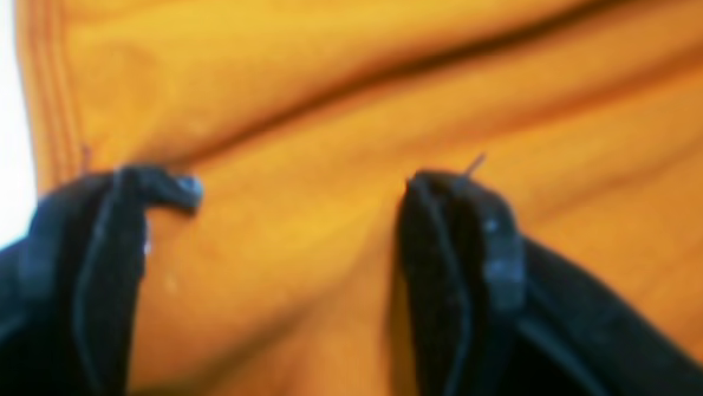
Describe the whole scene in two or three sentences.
A close-up, blurry view shows orange fabric with soft folds filling most of the picture, with a stitched edge near the left side. Two dark gripper fingers reach in from the bottom, and a bright white area shows at the far left.
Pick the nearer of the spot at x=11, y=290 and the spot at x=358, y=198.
The spot at x=11, y=290.
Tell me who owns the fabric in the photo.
Can't tell from the photo.
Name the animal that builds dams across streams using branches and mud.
The beaver
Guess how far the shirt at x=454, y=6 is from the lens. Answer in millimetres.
Roughly 136 mm.
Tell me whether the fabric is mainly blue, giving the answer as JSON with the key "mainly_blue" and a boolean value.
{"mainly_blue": false}
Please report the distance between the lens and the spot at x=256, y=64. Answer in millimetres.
Roughly 120 mm.
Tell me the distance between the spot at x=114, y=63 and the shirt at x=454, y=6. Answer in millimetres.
Roughly 68 mm.
